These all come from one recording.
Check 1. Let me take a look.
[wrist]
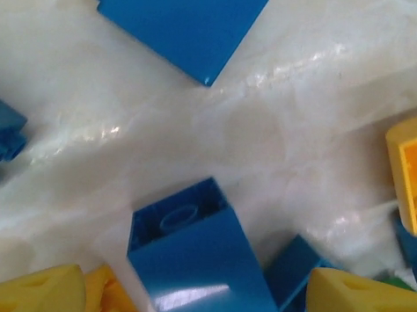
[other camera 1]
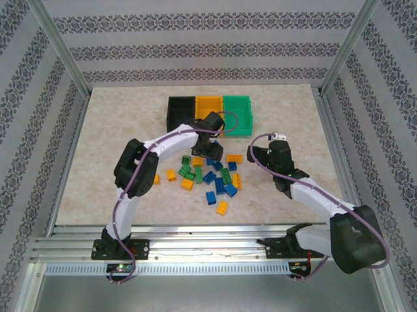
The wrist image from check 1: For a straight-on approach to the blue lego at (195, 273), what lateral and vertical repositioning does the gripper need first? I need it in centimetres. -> Left 0.0 cm, then up 0.2 cm.
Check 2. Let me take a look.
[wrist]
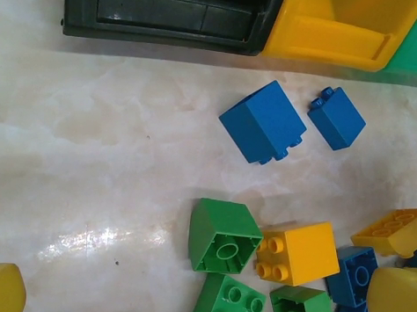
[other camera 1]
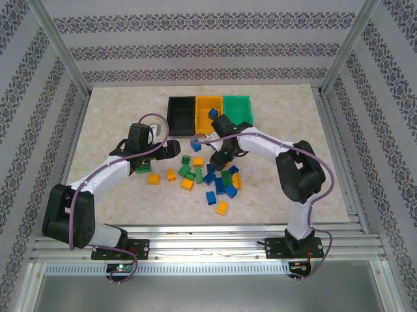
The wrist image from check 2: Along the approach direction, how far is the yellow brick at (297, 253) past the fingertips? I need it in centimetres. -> 8.8 cm.
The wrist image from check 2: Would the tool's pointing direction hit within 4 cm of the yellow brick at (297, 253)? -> No.
